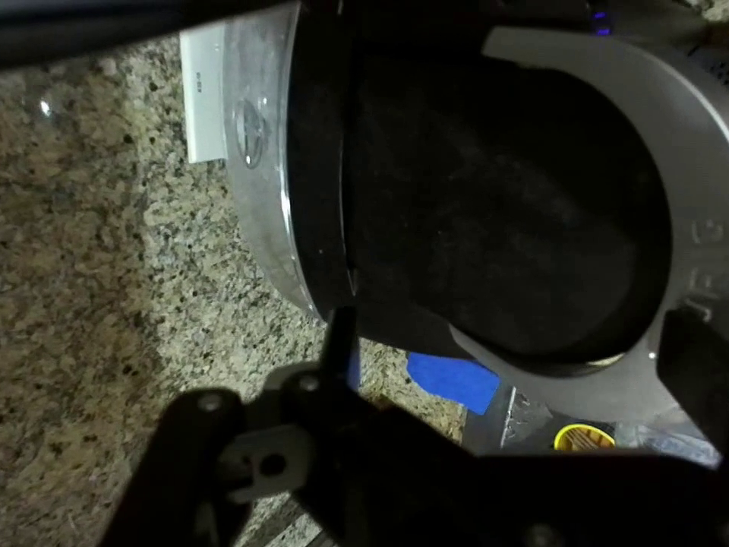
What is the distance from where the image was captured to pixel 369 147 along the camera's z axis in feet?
0.794

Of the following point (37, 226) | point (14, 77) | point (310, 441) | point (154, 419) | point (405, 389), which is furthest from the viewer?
point (405, 389)

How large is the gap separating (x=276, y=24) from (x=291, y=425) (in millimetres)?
215

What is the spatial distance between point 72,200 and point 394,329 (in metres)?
0.231

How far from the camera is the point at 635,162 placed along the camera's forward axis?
17.4 centimetres

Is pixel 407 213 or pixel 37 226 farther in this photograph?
pixel 37 226

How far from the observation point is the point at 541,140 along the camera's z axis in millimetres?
190

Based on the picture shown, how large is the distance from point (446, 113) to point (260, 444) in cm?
14.6

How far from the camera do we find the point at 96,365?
0.427m

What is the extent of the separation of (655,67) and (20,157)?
339 mm

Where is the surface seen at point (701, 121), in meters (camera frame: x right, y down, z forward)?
(0.097, -0.044, 0.154)

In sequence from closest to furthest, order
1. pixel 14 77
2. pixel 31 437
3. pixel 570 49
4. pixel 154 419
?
pixel 570 49, pixel 14 77, pixel 31 437, pixel 154 419

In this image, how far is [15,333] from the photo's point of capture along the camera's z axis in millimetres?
375

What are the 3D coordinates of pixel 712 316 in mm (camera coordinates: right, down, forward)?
(109, 13, 166)

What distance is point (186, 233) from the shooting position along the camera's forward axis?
0.447 metres

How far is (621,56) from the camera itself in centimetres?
16.8

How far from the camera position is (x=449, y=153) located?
21.4 cm

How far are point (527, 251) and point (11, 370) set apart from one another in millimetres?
346

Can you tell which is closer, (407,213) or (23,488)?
(407,213)

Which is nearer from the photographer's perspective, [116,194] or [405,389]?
[116,194]

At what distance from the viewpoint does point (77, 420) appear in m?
0.432

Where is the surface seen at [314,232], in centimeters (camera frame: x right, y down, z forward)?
(-2.5, -2.1, 28.8)

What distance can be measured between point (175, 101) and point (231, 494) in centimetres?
35.0
